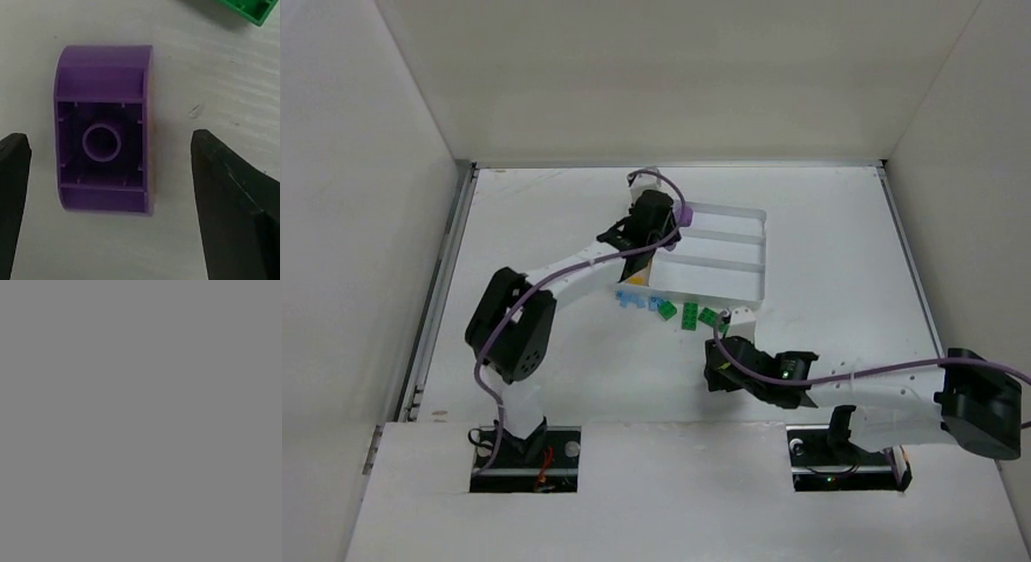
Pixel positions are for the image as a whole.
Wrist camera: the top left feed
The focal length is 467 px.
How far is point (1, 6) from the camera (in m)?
0.18
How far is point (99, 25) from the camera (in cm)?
17.2
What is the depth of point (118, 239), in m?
0.18
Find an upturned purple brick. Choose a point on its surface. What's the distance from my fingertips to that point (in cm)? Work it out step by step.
Where the fingertips would meet: pixel (109, 141), depth ≈ 14.9 cm
Upturned purple brick: pixel (103, 128), depth ≈ 15.9 cm
Forward = object depth − fingertip depth = 15.9 − 14.9 = 1.0 cm
Right of the fingertips ≈ -0.3 cm
Down from the fingertips ≈ -0.3 cm
Straight-line distance = √(forward² + right² + down²) = √(1.0² + (-0.3)² + (-0.3)²) = 1.1 cm
